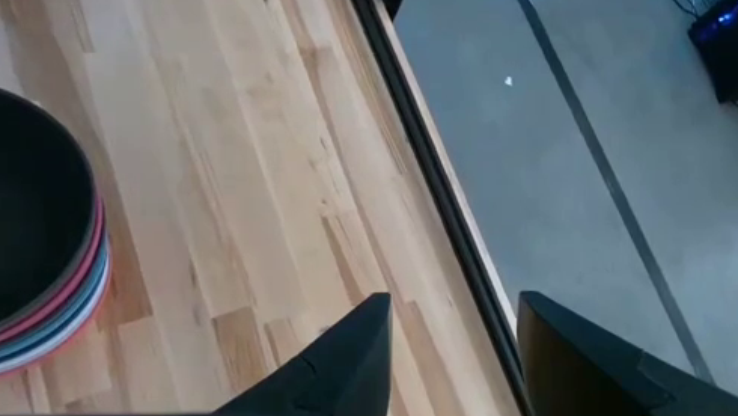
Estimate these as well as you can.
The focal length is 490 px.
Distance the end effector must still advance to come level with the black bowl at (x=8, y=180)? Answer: 8.7 in.
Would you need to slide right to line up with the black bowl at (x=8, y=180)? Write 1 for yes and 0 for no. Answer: 0
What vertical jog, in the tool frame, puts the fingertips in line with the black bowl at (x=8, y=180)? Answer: 1.1 in down.
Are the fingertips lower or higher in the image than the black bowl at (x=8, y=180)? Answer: Lower.
